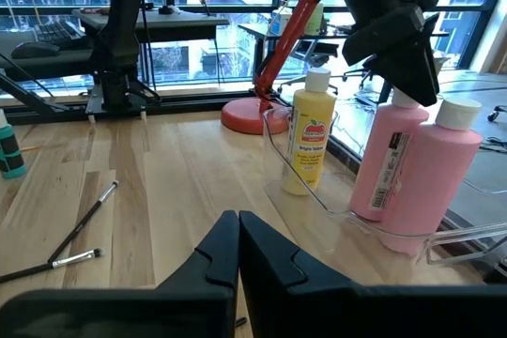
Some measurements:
If a tool must reach the pink bottle near (443, 144) from the side facing the yellow bottle near (314, 103), is that left or right, from the camera's view?
left
If the gripper pushed the pink bottle near (443, 144) sideways away from itself, which way would the pink bottle near (443, 144) slide, left or right, from the camera's view?
right
